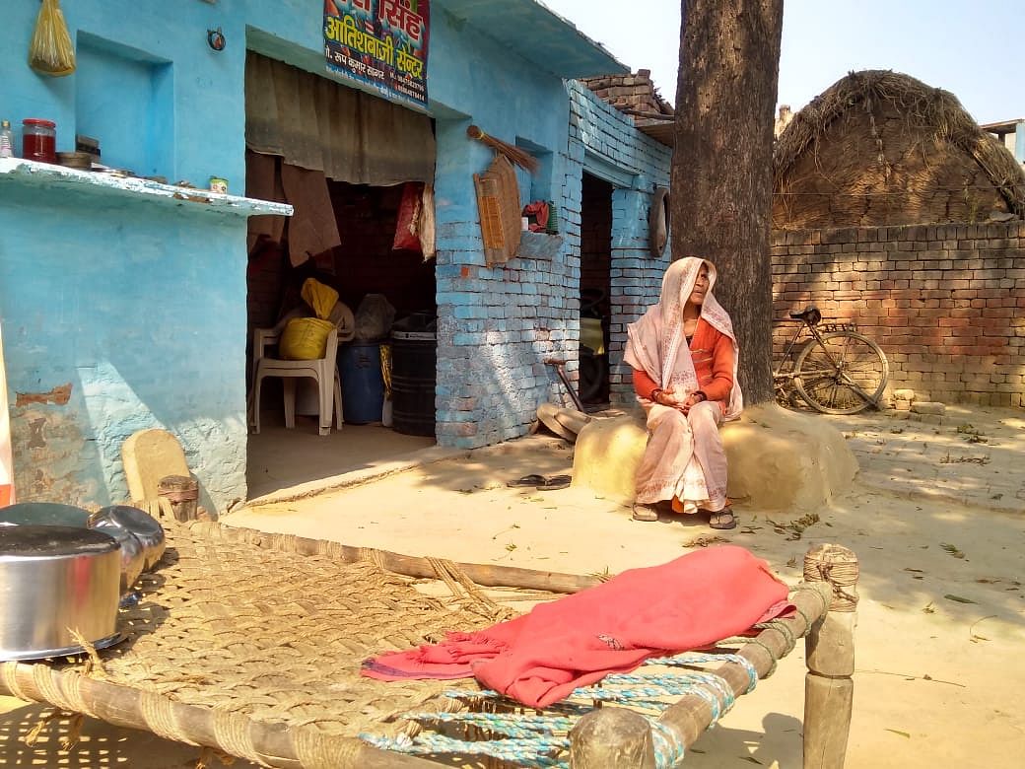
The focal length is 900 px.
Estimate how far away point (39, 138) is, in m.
3.875
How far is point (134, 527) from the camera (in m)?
2.783
